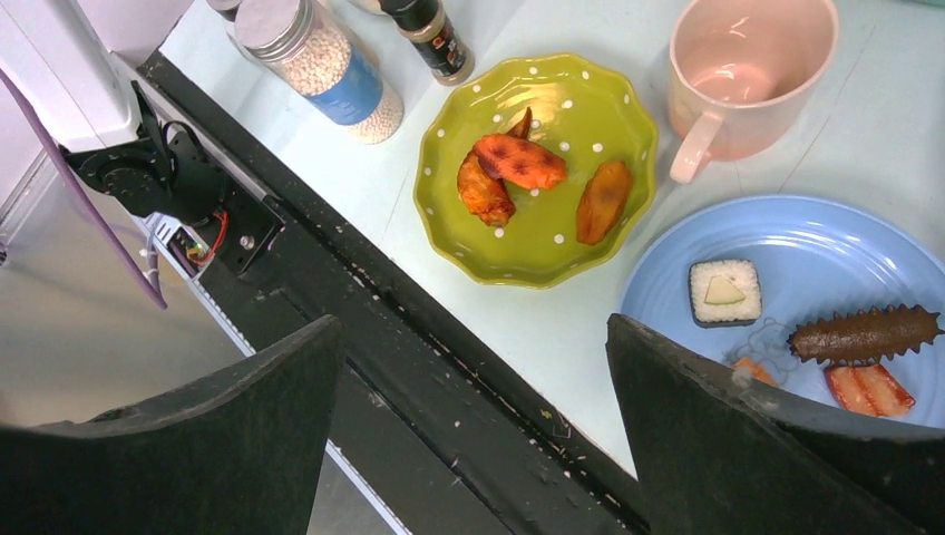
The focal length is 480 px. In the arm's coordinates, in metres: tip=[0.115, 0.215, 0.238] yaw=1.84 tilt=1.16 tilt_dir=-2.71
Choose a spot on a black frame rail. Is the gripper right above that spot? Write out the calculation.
Black frame rail: pixel (446, 390)
Going straight down, the gripper lands at: (584, 360)
Error right in the picture: about -0.111 m
Error up in the picture: about -0.021 m
Picture right, in the arm's axes = (cos(yaw), sin(yaw)) = (cos(1.84), sin(1.84)) = (-0.266, 0.964)
Picture up, in the arm's axes = (-sin(yaw), cos(yaw)) = (-0.964, -0.266)
Move = error right * picture right + error up * picture up = -0.111 * (-0.266, 0.964) + (-0.021) * (-0.964, -0.266) = (0.050, -0.101) m
Target = tip + move = (0.115, 0.215) + (0.050, -0.101) = (0.165, 0.114) m
Length of the move = sqrt(0.050^2 + (-0.101)^2) = 0.113 m
Lined up (within 0.02 m)? 0.113 >= 0.02, so no
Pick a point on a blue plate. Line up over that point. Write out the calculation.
Blue plate: pixel (802, 240)
Going straight down, the gripper lands at: (584, 360)
Error right in the picture: about 0.148 m
Error up in the picture: about 0.074 m
Picture right, in the arm's axes = (cos(yaw), sin(yaw)) = (cos(1.84), sin(1.84)) = (-0.266, 0.964)
Picture up, in the arm's axes = (-sin(yaw), cos(yaw)) = (-0.964, -0.266)
Move = error right * picture right + error up * picture up = 0.148 * (-0.266, 0.964) + 0.074 * (-0.964, -0.266) = (-0.111, 0.123) m
Target = tip + move = (0.115, 0.215) + (-0.111, 0.123) = (0.004, 0.338) m
Length of the move = sqrt((-0.111)^2 + 0.123^2) = 0.166 m
Lined up before the move (within 0.02 m)? 0.166 >= 0.02, so no
